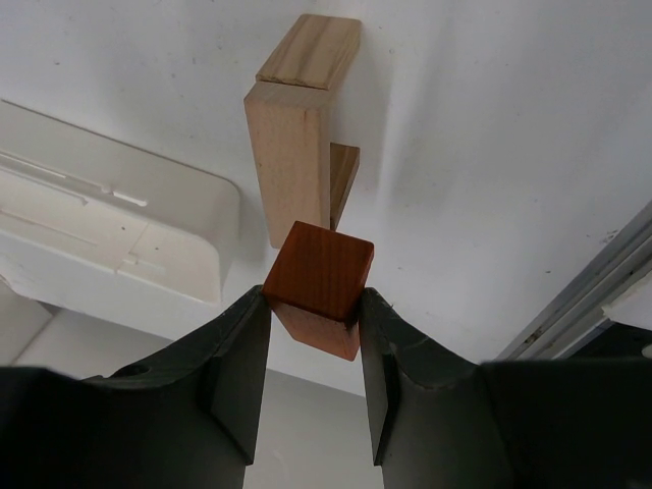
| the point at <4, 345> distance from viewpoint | 66 cm |
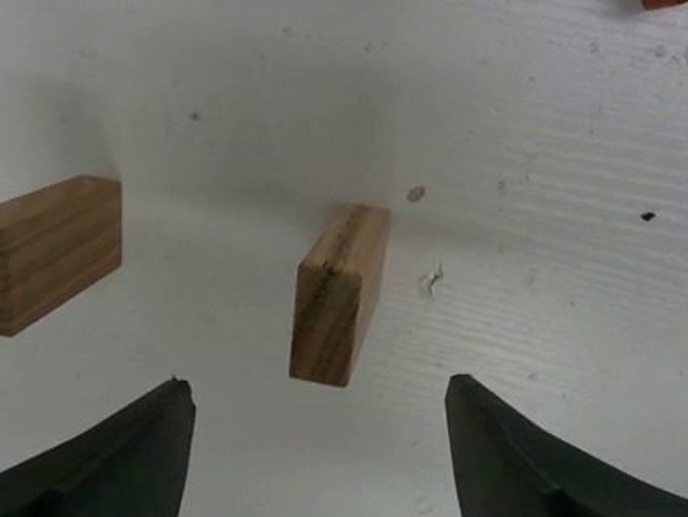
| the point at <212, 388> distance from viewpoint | 23 cm |
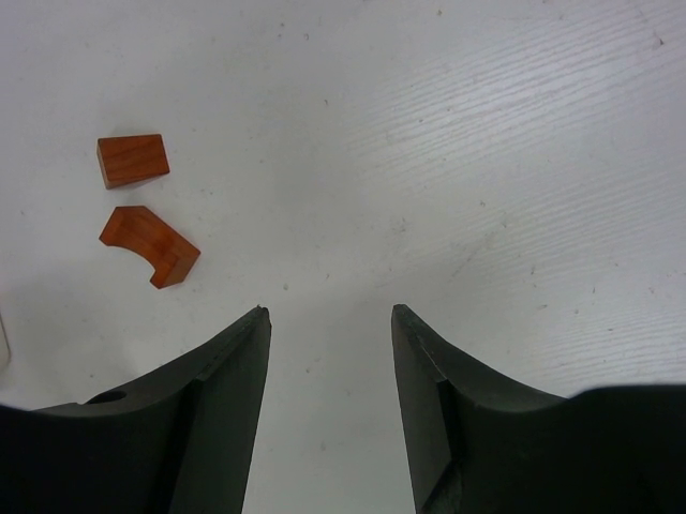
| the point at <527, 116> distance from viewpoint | 25 cm |
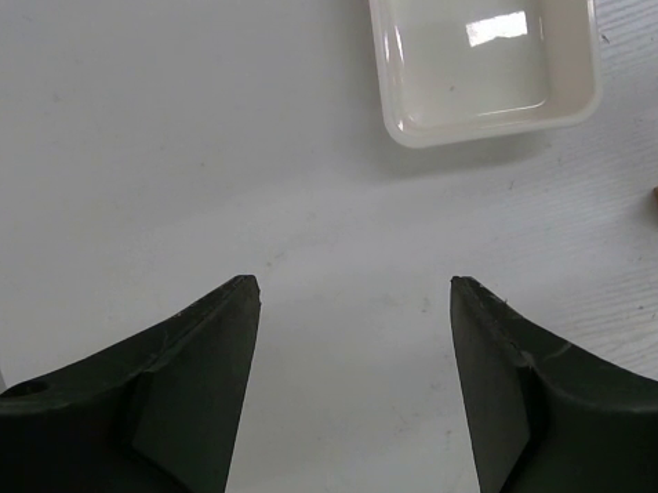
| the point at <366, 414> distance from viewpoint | 33 cm |
